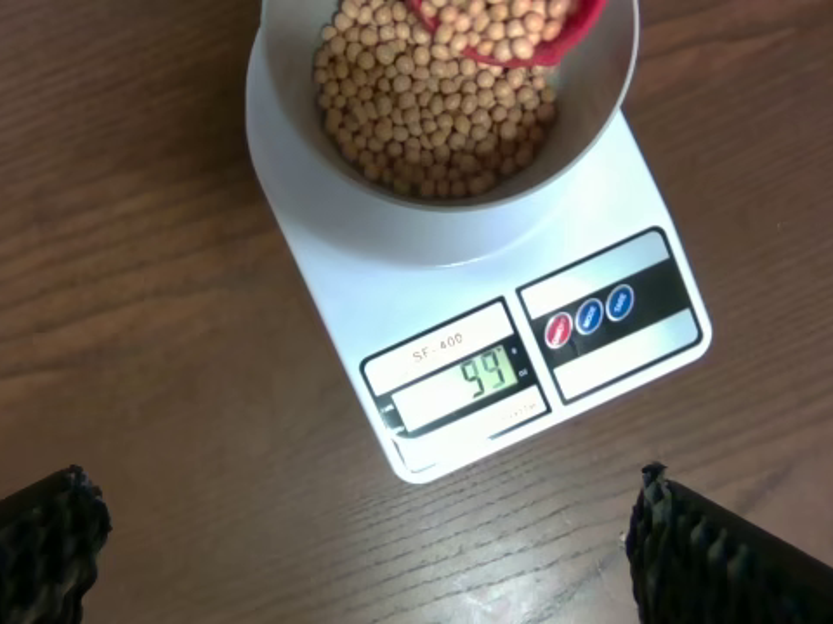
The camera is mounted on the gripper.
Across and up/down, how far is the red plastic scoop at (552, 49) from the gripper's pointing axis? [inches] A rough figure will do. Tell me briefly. The gripper should go 3 in right and 3 in up.
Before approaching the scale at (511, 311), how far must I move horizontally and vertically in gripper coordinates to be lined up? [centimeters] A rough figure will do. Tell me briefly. Shift 6 cm right and 3 cm down.
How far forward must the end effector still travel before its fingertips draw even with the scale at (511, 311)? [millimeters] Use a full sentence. In the gripper's forward direction, the gap from the tips to the scale at (511, 311) measures 145 mm.
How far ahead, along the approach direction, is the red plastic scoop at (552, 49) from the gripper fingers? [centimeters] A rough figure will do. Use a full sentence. Projected onto the approach axis, the distance from the fingertips to the red plastic scoop at (552, 49) comes to 16 cm.
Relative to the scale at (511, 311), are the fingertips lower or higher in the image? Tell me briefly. The fingertips are lower in the image.
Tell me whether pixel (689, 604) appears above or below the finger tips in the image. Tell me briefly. In the image, pixel (689, 604) is below the finger tips.
